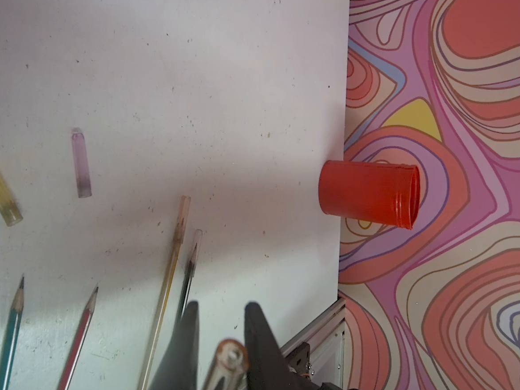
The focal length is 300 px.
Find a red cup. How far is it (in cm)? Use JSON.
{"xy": [369, 192], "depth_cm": 51.9}
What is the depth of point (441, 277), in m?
0.584
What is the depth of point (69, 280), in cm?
23.3
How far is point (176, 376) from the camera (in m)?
0.065
